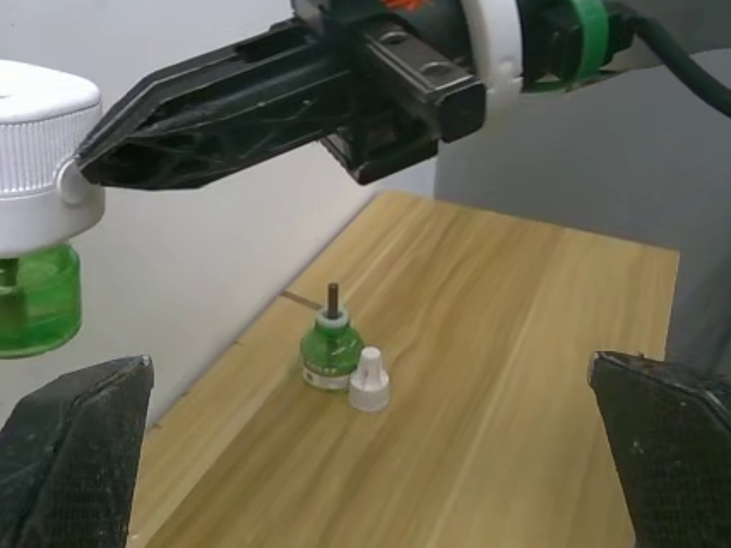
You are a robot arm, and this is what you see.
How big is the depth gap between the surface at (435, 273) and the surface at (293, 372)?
The depth of the surface at (435, 273) exceeds that of the surface at (293, 372) by 105 millimetres.
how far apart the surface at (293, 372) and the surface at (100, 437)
The vector from the surface at (293, 372) to the surface at (100, 437) has a length of 429 millimetres.
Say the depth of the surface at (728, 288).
From the lens, the surface at (728, 288) is about 915 millimetres away.
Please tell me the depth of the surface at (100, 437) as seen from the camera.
The surface at (100, 437) is at a depth of 78 millimetres.
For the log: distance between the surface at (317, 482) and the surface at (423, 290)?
Measured in 3D, the distance from the surface at (317, 482) to the surface at (423, 290) is 216 millimetres.
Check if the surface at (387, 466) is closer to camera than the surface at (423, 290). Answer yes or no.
yes
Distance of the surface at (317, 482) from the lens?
Relative to the camera, the surface at (317, 482) sits at a depth of 421 millimetres.
